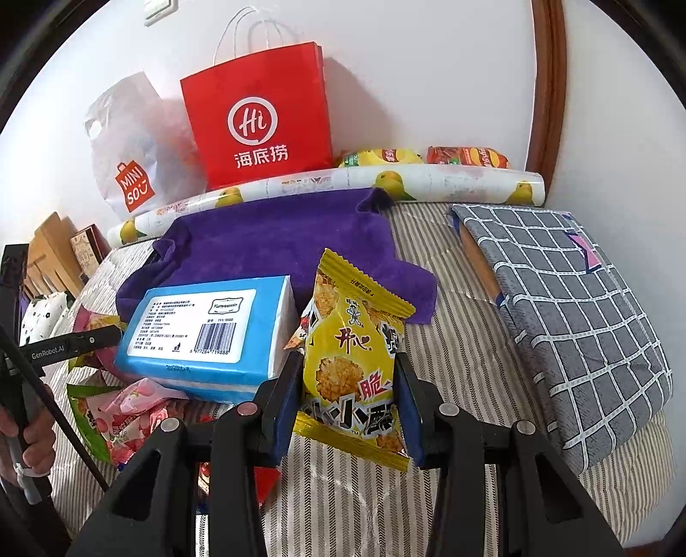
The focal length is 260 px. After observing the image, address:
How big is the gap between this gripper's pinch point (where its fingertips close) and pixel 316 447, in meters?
0.083

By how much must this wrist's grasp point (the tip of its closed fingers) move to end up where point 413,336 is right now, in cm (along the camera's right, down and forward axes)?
(5.7, 0.2, 9.8)

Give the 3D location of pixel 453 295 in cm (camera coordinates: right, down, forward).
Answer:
(10.9, 0.3, 25.8)

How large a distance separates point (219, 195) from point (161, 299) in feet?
0.788

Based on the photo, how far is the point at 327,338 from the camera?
93mm

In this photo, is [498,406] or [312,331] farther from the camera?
[498,406]

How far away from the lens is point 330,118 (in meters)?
0.440

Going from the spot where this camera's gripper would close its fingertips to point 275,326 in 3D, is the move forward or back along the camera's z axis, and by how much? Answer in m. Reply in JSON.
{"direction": "forward", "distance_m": 0.042}

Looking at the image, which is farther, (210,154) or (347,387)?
(210,154)

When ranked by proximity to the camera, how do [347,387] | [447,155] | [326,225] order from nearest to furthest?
[347,387], [326,225], [447,155]

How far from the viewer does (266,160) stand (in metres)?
0.389

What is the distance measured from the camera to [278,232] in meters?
0.358

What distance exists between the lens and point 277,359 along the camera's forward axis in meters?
0.159

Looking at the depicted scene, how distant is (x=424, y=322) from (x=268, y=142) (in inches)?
14.13

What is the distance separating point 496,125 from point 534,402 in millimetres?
555

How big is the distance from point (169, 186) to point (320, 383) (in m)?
0.488

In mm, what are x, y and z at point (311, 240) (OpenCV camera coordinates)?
(-47, -66, 334)

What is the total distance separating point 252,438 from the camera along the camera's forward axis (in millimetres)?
68

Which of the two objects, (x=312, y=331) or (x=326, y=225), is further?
(x=326, y=225)

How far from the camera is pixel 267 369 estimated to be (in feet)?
0.494

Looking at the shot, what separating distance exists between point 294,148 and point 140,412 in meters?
0.408

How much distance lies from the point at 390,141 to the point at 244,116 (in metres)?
0.294

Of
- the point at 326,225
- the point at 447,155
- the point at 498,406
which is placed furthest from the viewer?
the point at 447,155

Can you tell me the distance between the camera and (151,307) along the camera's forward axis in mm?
190

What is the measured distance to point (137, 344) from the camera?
0.163 meters

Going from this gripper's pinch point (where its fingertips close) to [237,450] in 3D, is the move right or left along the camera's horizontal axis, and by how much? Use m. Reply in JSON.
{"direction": "left", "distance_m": 0.032}

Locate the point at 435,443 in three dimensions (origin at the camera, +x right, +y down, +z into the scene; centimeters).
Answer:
(2.6, 4.5, 6.6)
